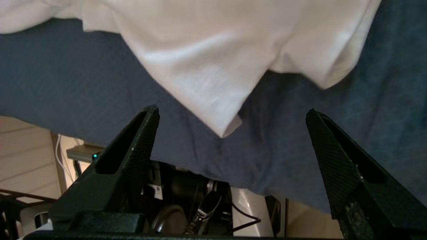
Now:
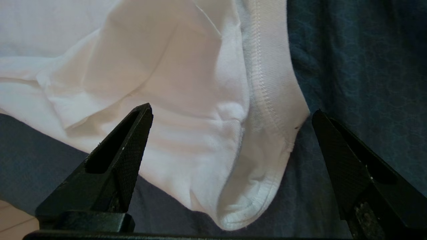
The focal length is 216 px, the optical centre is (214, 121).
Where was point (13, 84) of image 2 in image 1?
out of view
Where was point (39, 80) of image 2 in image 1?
out of view
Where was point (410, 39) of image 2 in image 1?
out of view
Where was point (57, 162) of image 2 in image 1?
[74, 55]
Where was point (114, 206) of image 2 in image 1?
on the gripper
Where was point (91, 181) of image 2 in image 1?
on the gripper
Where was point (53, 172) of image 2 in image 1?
[71, 68]
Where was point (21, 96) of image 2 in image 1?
out of view
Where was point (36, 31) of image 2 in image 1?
out of view
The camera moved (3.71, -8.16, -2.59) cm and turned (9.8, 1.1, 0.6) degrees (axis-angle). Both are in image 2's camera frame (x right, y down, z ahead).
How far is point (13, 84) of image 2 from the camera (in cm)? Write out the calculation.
Same point in image 1: out of view, so can't triangulate
Depth by eye ≈ 26.0 cm
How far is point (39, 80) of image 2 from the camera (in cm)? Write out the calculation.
Same point in image 1: out of view, so can't triangulate
Depth by eye ≈ 23.4 cm
